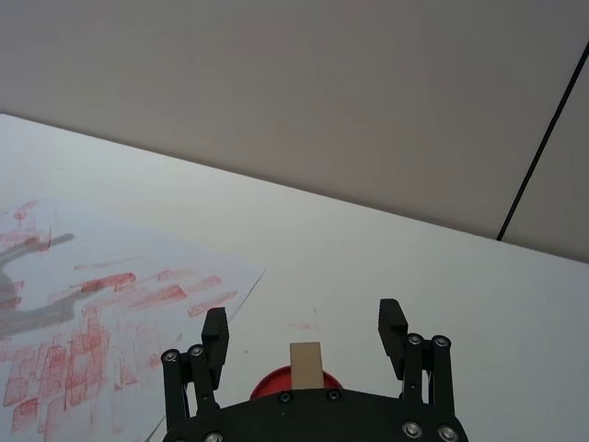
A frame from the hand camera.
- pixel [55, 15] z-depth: 46.0 centimetres
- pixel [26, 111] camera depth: 55.4 centimetres
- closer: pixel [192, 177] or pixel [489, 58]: Pixel [489, 58]
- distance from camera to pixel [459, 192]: 39.7 centimetres
